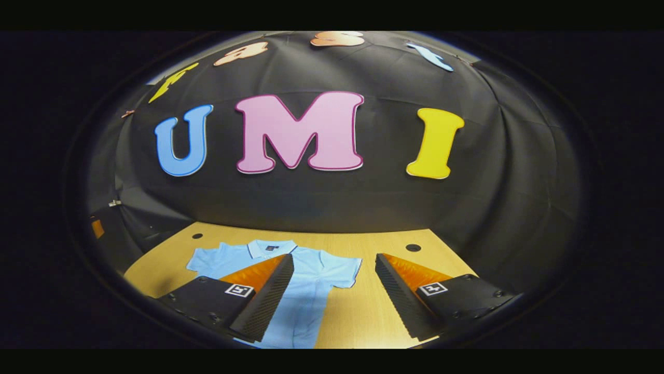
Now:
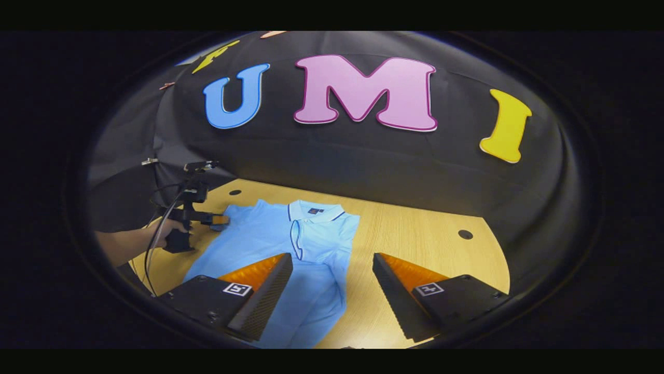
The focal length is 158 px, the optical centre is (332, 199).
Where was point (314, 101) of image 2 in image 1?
[252, 150]
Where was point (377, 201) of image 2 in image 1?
[322, 233]
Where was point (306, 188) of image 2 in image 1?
[257, 229]
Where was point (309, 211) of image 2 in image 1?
[266, 248]
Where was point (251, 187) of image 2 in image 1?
[210, 230]
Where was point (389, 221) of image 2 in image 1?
[337, 249]
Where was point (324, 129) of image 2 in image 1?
[264, 177]
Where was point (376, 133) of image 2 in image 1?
[310, 177]
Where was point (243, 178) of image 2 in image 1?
[201, 221]
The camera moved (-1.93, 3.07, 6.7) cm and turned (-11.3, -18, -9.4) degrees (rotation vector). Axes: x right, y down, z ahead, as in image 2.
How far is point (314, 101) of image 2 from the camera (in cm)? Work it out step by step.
Match in image 1: (252, 150)
Lens distortion: too large to triangulate
Depth ≈ 33.6 cm
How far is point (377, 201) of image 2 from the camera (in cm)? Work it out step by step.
Match in image 1: (322, 233)
Lens distortion: small
Corrected for the turn = (322, 233) rotated by (11.3, 18, 9.4) degrees = (369, 204)
Disparity in x = 369 − 377 = -8 px, too small to triangulate
Depth ≈ 57.0 cm
